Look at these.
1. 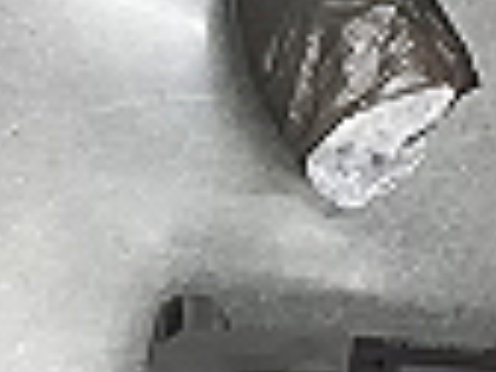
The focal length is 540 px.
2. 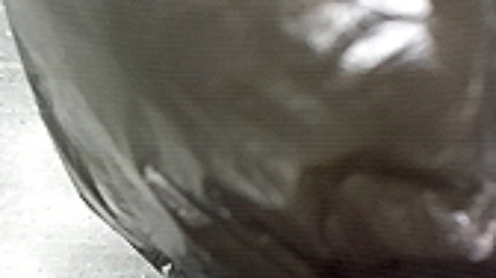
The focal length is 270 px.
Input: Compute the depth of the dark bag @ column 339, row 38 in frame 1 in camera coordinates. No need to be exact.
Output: 59 centimeters
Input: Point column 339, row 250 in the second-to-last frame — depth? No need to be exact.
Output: 82 centimeters
